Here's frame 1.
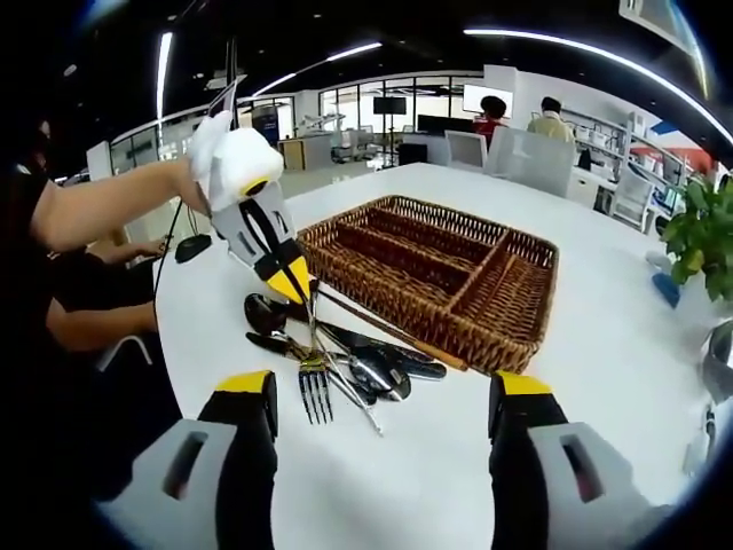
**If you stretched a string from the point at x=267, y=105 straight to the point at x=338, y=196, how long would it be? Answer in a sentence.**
Measured point to point, the point at x=267, y=105 and the point at x=338, y=196 are 627.6 cm apart.

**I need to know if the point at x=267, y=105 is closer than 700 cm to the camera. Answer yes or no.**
Yes

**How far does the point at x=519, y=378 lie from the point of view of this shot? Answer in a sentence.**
In this image, the depth of the point at x=519, y=378 is roughly 8.7 cm.

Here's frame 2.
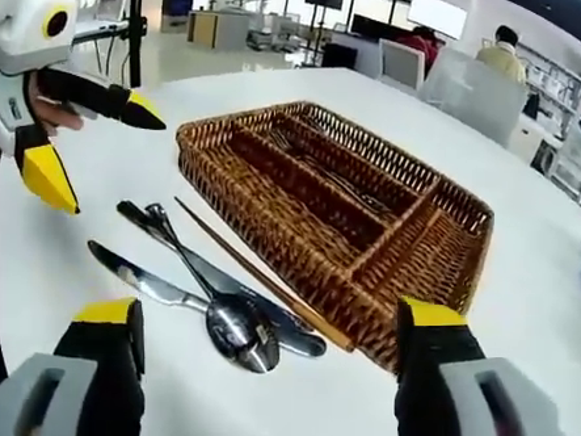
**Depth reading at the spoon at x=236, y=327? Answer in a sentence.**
The camera is separated from the spoon at x=236, y=327 by 19.6 cm.

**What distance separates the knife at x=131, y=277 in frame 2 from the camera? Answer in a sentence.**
Judging by eye, the knife at x=131, y=277 in frame 2 is 20.3 cm from the camera.

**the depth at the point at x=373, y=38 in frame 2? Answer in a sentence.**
The photo places the point at x=373, y=38 in frame 2 at a depth of 342.5 cm.

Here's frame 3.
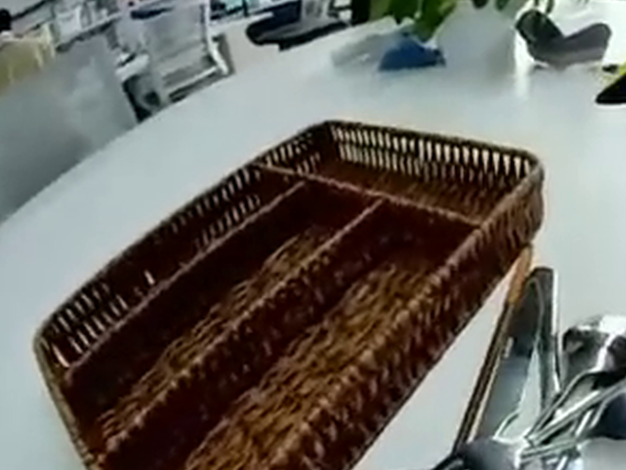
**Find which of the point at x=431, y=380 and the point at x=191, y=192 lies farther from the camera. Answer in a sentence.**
Given the point at x=431, y=380 and the point at x=191, y=192, the farther one from the lens is the point at x=191, y=192.

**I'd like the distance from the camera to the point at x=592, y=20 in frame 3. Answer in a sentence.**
Along the camera's viewing axis, the point at x=592, y=20 in frame 3 is 93.0 cm out.

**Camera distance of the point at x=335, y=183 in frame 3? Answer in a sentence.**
Relative to the camera, the point at x=335, y=183 in frame 3 sits at a depth of 35.0 cm.

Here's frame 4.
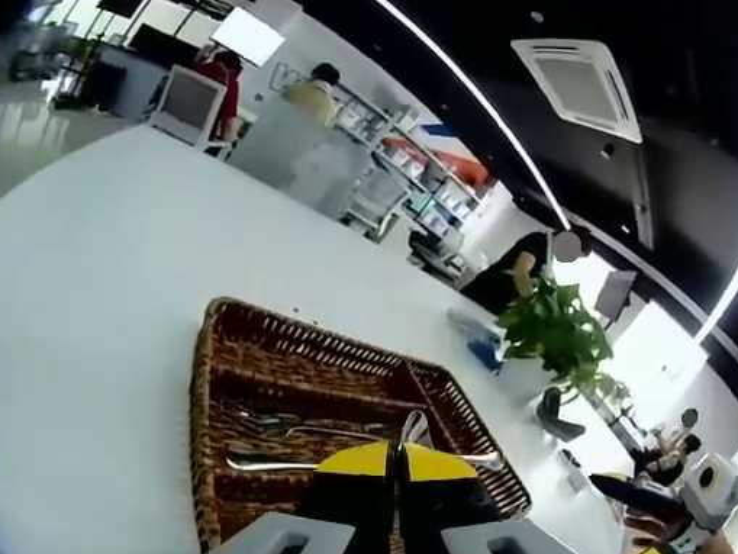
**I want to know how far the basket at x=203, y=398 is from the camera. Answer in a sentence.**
The distance between the lens and the basket at x=203, y=398 is 16.6 cm.

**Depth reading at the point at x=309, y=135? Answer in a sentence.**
The photo places the point at x=309, y=135 at a depth of 97.1 cm.

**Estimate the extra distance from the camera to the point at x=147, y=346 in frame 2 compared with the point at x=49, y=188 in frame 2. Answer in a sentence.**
Depth-wise, the point at x=147, y=346 in frame 2 exceeds the point at x=49, y=188 in frame 2 by 5.3 cm.

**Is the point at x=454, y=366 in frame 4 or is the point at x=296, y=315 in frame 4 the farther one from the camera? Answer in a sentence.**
Of the point at x=454, y=366 in frame 4 and the point at x=296, y=315 in frame 4, the one farther from the camera is the point at x=454, y=366 in frame 4.

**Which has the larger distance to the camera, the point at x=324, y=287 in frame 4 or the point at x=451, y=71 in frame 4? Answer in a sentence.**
Comparing how far the point at x=324, y=287 in frame 4 and the point at x=451, y=71 in frame 4 are from the camera, the farther is the point at x=451, y=71 in frame 4.

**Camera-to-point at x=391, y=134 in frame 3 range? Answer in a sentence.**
From where the picture was taken, the point at x=391, y=134 in frame 3 is about 40.5 cm away.

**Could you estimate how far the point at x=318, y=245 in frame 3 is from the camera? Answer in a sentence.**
In camera coordinates, the point at x=318, y=245 in frame 3 has a depth of 36.3 cm.

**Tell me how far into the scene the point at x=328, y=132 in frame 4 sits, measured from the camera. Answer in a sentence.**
The point at x=328, y=132 in frame 4 lies at roughly 99.4 cm from the camera.

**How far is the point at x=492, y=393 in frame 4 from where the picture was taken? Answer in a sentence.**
Along the camera's viewing axis, the point at x=492, y=393 in frame 4 is 61.2 cm out.

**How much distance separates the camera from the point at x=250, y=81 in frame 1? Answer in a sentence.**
The point at x=250, y=81 in frame 1 sits 380.8 cm from the camera.

